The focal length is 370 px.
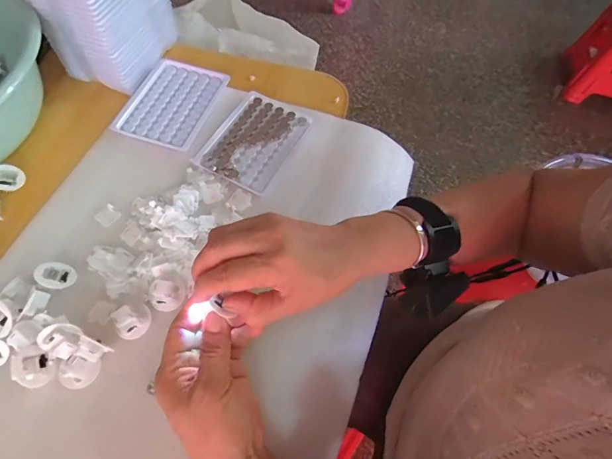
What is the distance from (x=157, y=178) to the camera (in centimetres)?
41.1

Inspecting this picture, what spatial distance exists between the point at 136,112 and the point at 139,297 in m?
0.236

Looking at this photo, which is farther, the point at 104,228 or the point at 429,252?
the point at 104,228

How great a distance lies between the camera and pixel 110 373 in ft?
1.067

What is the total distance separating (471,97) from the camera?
5.194 feet

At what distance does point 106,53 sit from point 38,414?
0.379m

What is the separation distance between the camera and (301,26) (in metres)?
1.742

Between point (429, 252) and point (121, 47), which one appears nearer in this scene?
point (429, 252)

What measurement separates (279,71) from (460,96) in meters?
1.320

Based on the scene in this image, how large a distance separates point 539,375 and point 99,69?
21.26 inches

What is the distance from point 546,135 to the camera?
4.998ft

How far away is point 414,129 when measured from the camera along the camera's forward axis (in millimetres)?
1451

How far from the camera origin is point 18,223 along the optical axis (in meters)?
0.393

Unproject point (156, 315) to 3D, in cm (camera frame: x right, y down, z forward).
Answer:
(-13.9, 8.0, 34.5)

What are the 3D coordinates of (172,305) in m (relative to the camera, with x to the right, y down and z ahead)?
(-0.123, 0.070, 0.342)

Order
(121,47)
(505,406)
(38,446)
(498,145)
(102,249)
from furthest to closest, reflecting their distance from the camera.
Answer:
(498,145) > (121,47) > (102,249) > (38,446) > (505,406)

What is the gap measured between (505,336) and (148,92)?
0.467 metres

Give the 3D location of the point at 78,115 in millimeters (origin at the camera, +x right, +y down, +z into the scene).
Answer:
(-288, -144, 469)

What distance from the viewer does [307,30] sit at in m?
1.707

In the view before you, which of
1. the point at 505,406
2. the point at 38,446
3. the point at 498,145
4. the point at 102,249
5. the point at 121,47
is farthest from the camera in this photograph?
the point at 498,145

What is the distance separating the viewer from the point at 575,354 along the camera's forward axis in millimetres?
221

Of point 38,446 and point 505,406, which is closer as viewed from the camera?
point 505,406

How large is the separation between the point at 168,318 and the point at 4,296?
136 mm
